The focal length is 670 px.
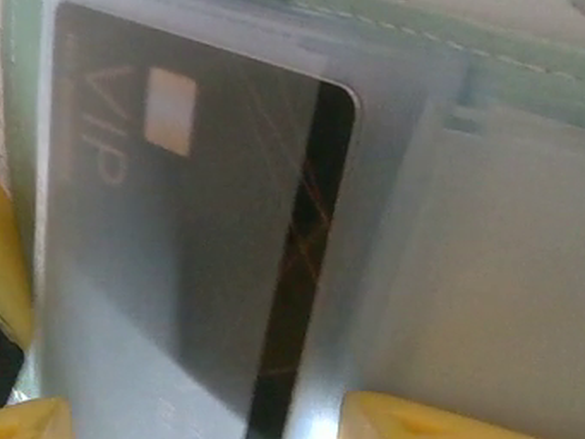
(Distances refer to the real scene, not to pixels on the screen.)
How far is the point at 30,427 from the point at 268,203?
0.132ft

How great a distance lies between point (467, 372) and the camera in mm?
86

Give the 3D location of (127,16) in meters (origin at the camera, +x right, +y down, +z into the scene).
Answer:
(-0.024, -0.030, 0.095)

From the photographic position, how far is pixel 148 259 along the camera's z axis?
10.1 centimetres

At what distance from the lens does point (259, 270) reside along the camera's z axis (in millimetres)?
91

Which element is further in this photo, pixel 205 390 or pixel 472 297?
pixel 205 390

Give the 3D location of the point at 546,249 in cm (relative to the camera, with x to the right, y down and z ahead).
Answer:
(2.7, 0.3, 7.7)

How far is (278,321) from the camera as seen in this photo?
0.303ft

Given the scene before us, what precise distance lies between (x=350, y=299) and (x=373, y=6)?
3.6cm

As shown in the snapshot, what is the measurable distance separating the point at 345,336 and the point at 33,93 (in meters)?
0.07

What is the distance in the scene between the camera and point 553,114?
73 millimetres

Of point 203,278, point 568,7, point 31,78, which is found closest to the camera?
point 568,7

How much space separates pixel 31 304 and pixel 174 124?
0.179 feet

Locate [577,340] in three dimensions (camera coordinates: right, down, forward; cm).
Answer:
(3.1, 1.3, 7.9)

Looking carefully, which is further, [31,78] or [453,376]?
[31,78]

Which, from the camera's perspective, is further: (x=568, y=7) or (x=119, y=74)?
(x=119, y=74)

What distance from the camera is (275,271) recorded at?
0.09 meters

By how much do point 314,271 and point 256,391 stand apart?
0.02 metres

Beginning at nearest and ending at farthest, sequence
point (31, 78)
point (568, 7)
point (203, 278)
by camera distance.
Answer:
point (568, 7)
point (203, 278)
point (31, 78)

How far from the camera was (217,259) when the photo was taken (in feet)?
0.31

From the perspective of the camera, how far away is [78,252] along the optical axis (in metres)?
0.11

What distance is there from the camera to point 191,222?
95mm

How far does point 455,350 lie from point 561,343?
0.039ft
